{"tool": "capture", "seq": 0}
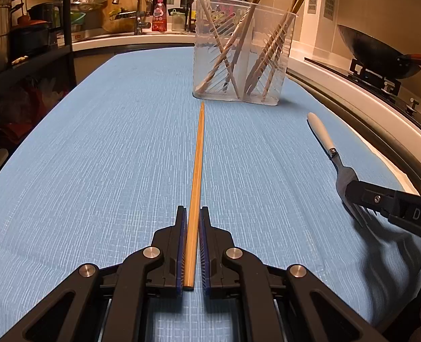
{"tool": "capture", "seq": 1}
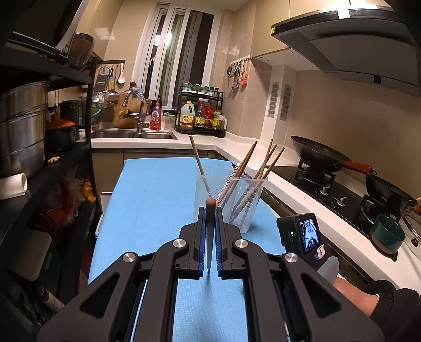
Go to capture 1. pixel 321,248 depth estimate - 0.172 meters.
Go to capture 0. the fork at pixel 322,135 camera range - 0.233 meters.
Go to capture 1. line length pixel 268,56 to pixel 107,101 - 1.318 meters.
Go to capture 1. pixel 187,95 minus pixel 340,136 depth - 0.555 meters.
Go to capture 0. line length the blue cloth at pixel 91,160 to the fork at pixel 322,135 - 0.260 meters.
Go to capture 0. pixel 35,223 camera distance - 0.104 meters.
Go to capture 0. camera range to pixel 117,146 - 0.186 meters.
